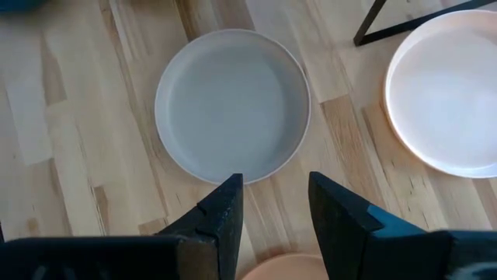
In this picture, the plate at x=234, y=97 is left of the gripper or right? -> left
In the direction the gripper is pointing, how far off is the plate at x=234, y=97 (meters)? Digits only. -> 0.222
